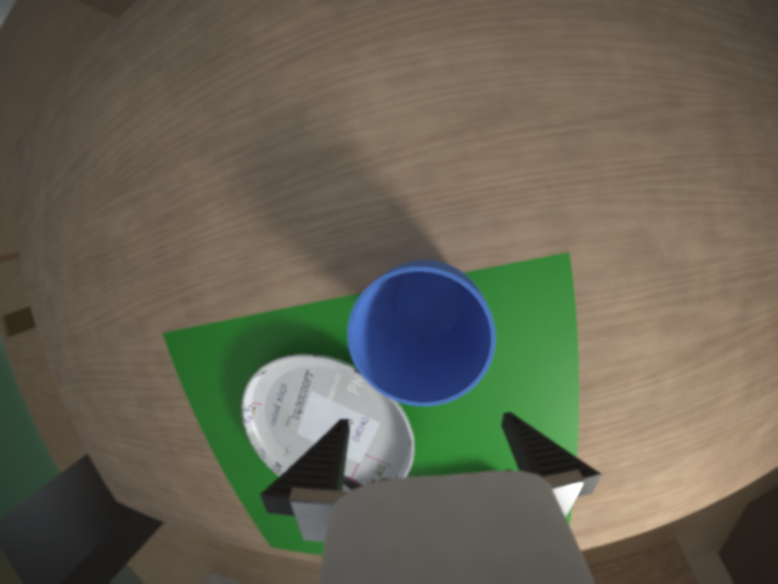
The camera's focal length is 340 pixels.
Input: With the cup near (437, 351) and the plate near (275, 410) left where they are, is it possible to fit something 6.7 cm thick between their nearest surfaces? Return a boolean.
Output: False
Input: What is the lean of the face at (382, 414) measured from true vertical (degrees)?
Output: ~90 degrees.
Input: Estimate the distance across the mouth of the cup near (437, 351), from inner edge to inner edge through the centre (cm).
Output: ~8.6 cm.
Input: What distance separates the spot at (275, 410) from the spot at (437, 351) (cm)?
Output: ~19.8 cm.
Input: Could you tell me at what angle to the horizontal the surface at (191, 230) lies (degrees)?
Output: ~0 degrees.
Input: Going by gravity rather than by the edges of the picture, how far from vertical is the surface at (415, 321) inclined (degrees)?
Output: ~89 degrees.
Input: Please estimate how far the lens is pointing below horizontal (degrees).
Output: ~73 degrees.
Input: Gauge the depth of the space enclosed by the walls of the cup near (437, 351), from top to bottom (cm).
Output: ~9.1 cm.
